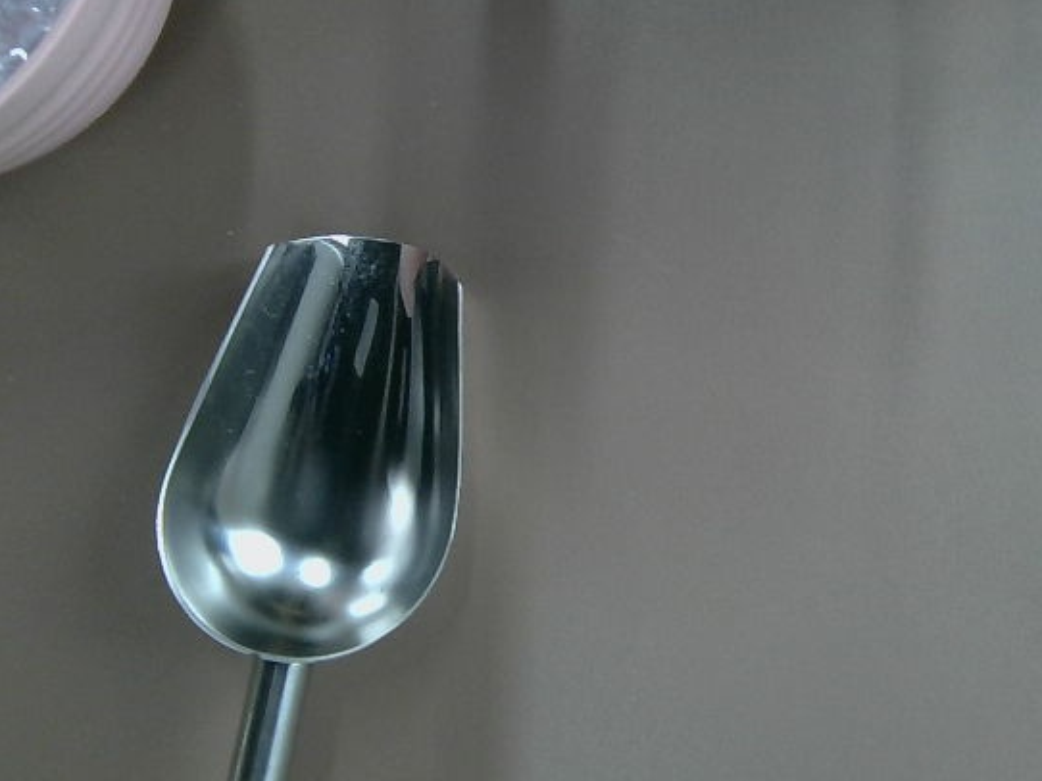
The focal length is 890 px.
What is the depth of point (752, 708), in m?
0.332
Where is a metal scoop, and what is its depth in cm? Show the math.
Pixel: (310, 497)
Edge pixels: (160, 498), (418, 601)
Size in the image = sqrt((418 - 160)^2 + (601 - 498)^2) = 278 px
Physical size ≈ 9.2 cm
Distance from the camera = focal length * physical size / size in the image = 890 * 9.2 / 278 = 29.5 cm
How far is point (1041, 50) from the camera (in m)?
0.321
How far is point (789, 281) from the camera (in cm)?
32.6
